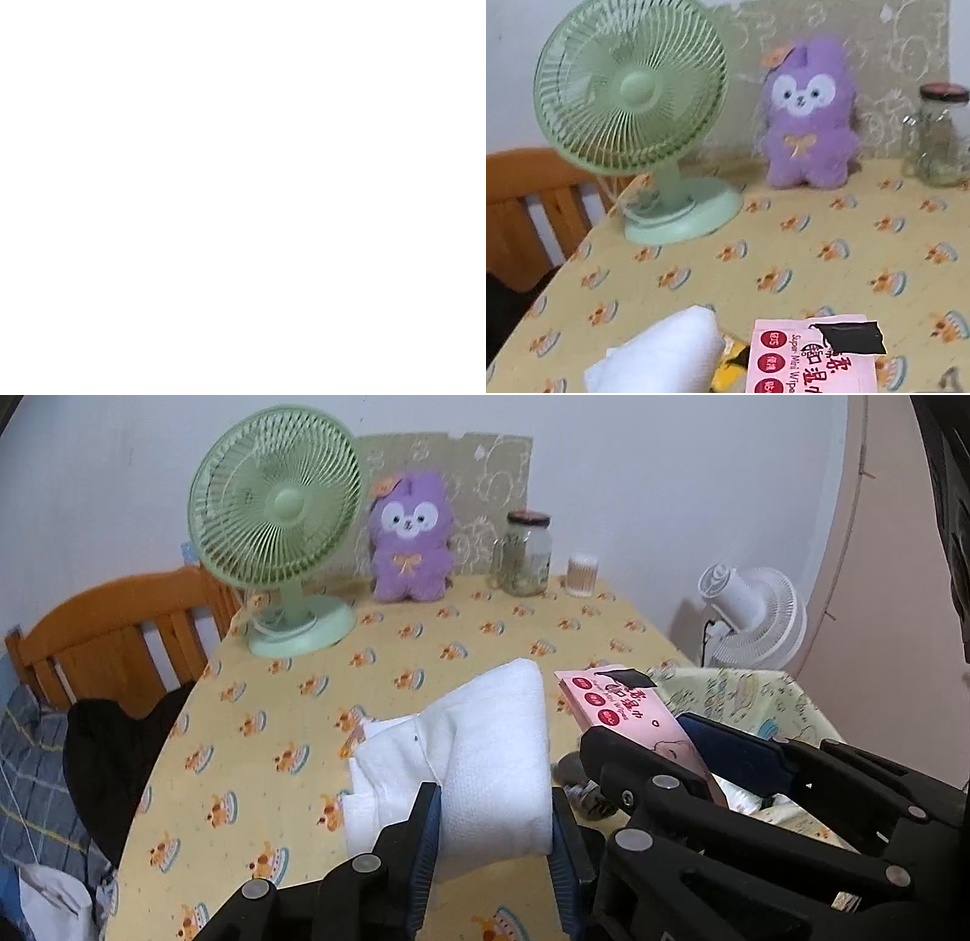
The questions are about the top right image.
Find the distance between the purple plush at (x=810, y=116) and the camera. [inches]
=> 22.8
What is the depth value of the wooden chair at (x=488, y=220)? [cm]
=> 93.0
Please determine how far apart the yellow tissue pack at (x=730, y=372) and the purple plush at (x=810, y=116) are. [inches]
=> 15.2
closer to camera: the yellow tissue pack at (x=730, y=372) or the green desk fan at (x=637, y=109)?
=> yellow tissue pack
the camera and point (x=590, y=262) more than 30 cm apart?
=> yes
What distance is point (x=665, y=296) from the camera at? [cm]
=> 44.9
